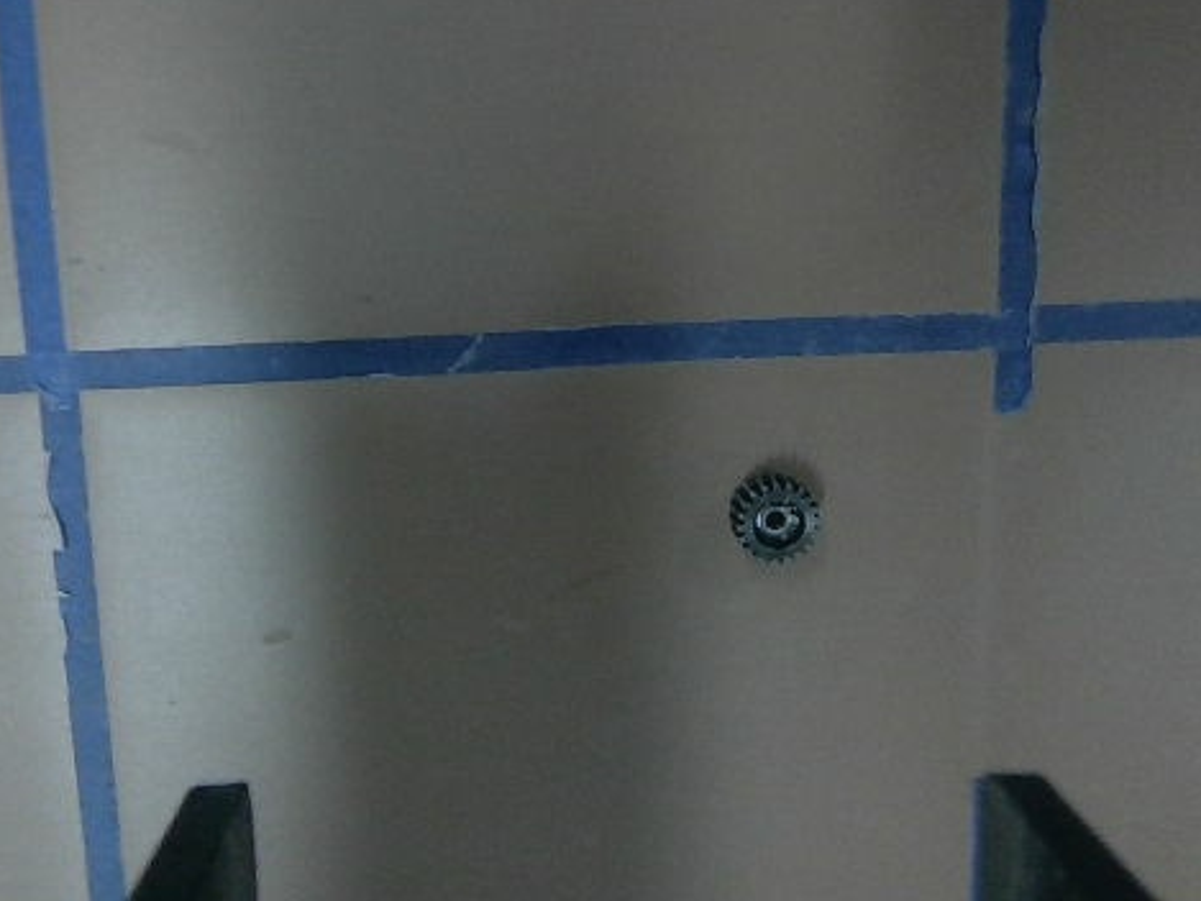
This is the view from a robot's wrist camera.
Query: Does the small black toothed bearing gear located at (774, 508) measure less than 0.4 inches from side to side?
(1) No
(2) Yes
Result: 1
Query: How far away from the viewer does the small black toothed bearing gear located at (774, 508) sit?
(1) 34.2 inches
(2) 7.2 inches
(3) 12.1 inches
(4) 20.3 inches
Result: 3
